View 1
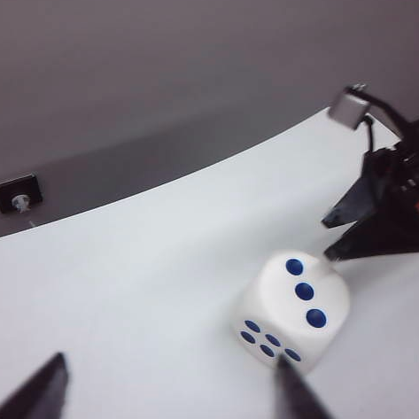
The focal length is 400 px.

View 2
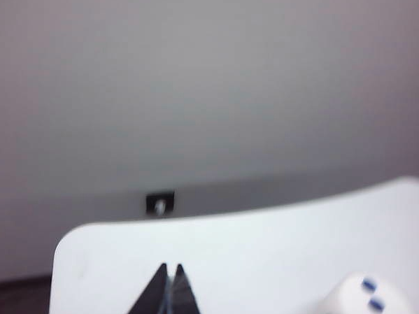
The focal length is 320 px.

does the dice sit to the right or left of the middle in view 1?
Right
